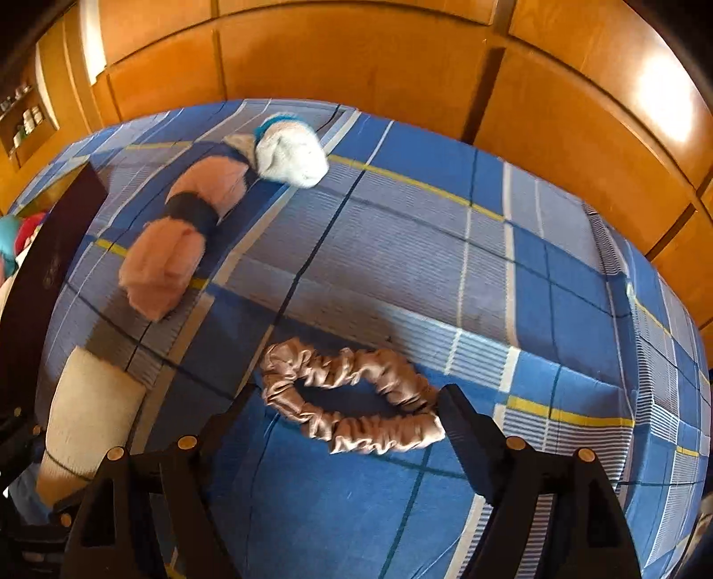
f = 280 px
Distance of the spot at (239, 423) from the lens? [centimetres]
8.4 cm

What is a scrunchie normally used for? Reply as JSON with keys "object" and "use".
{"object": "scrunchie", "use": "tying back hair"}

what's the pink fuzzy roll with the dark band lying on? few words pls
the blue plaid cloth

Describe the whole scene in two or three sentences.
A blue plaid cloth with white and yellow stripes covers a surface in front of wooden panels. On it are a shiny pinkish scrunchie between black gripper fingers, a fuzzy pink roll with a dark band, a small white bundle with a blue edge, and a beige block-like item. A dark-sided box with colorful things in it is at the left edge.

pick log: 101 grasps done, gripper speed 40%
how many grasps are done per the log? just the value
101 grasps

